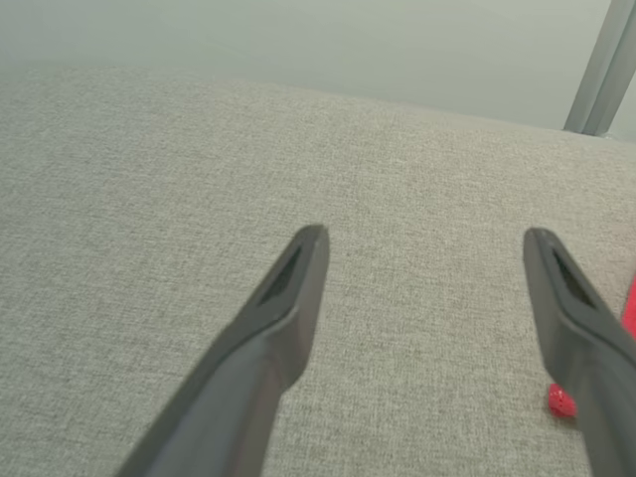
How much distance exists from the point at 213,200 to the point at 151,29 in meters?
0.542

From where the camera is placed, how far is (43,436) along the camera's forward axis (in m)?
0.180

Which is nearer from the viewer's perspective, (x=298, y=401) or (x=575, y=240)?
(x=298, y=401)

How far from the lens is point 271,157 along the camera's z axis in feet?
1.021

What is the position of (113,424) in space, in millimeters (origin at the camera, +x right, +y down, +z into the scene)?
(-70, 64, 183)

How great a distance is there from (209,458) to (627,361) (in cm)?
6.0

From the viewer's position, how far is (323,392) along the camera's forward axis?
0.191m

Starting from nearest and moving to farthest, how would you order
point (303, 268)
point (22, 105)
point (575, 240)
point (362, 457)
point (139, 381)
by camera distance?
point (303, 268), point (362, 457), point (139, 381), point (575, 240), point (22, 105)

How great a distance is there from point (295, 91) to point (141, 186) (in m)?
0.176

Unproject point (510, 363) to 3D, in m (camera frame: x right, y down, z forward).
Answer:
(0.081, 0.054, 0.199)

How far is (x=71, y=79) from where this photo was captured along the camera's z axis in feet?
1.304

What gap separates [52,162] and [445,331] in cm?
23.9

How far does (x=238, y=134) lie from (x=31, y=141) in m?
0.121

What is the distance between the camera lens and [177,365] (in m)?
0.199

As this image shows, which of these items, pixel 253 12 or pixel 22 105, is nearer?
pixel 22 105

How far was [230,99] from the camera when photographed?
38.1cm

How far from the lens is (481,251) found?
25.0 cm

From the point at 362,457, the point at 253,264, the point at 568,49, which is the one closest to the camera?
the point at 362,457

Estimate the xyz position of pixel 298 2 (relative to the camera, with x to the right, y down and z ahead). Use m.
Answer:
(-0.026, -0.315, 0.646)

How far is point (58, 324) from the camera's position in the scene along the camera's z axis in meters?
0.214

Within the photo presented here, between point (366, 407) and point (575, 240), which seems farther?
point (575, 240)

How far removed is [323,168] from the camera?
0.305 metres

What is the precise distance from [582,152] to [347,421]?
301 mm
